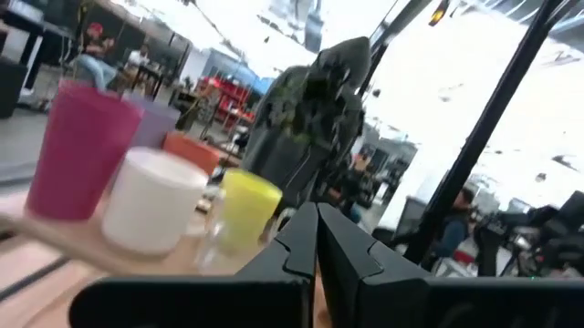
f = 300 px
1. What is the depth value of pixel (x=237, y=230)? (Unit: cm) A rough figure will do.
Close to 39 cm.
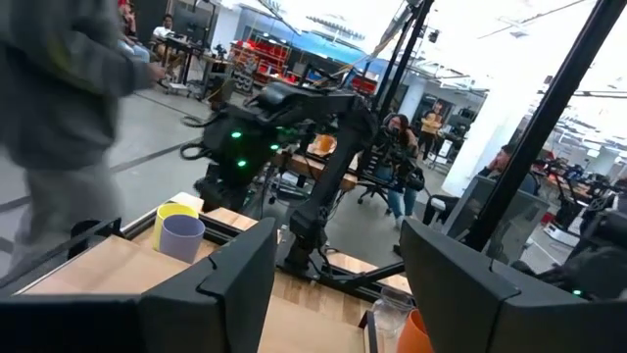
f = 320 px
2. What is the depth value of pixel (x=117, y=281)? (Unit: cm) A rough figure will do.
Close to 40 cm.
